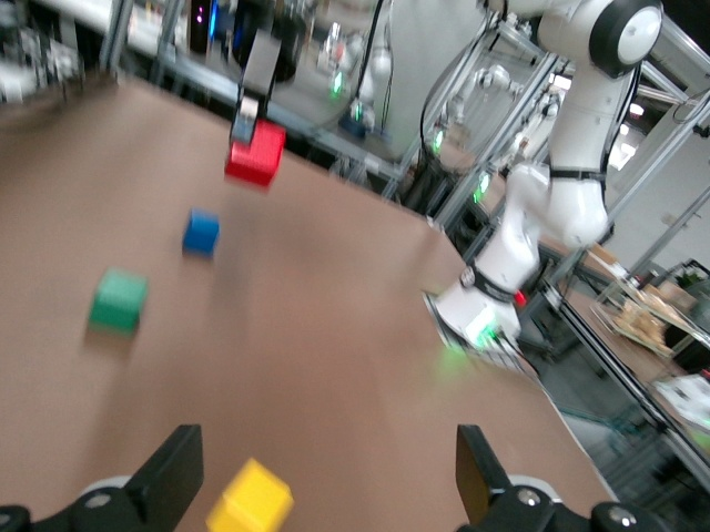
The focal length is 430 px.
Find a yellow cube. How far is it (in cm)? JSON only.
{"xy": [255, 503], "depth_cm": 38.9}
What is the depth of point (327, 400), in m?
0.619
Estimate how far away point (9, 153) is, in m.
0.717
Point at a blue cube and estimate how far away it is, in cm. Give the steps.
Pixel: (203, 224)
Edge pixels: (196, 252), (207, 211)
Span in pixels = sqrt((207 - 196)^2 + (252 - 211)^2) = 42 px
Physical span: about 7.4 cm
Distance from the camera = focal length * physical span / span in pixels = 430 * 7.4 / 42 = 75.8 cm
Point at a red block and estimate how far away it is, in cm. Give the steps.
Pixel: (257, 154)
Edge pixels: (232, 145), (280, 158)
Span in pixels = sqrt((280 - 232)^2 + (158 - 145)^2) = 50 px
Physical span: about 5.9 cm
Distance from the camera = focal length * physical span / span in pixels = 430 * 5.9 / 50 = 50.7 cm
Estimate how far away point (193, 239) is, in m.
0.736
